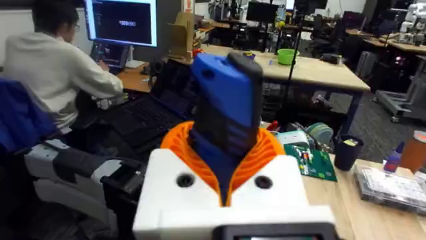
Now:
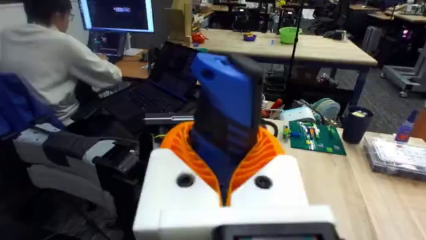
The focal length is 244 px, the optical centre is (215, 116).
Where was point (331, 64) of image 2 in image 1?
[326, 87]
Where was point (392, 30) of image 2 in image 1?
[385, 56]
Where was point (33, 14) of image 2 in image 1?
[41, 24]
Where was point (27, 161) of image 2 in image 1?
[35, 175]
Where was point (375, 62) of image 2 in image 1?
[368, 87]
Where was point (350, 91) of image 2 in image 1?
[343, 114]
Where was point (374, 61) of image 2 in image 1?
[367, 86]
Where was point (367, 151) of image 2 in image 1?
[357, 179]
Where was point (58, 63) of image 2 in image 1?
[62, 72]
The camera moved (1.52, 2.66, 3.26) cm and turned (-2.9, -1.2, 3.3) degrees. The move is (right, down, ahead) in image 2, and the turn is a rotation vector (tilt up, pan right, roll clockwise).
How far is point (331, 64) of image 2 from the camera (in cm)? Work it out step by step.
In image 1: (326, 87)
Lens distortion: small
Corrected for the turn = (326, 87) rotated by (2.9, 1.2, -3.3) degrees = (331, 67)
Parallax in y = 67 - 64 = 3 px, too small to triangulate
Depth by eye: about 210.0 cm
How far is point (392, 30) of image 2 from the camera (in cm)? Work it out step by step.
In image 1: (385, 56)
Lens distortion: small
Corrected for the turn = (385, 56) rotated by (2.9, 1.2, -3.3) degrees = (391, 32)
Parallax in y = 32 - 30 = 2 px, too small to triangulate
Depth by eye: about 475.3 cm
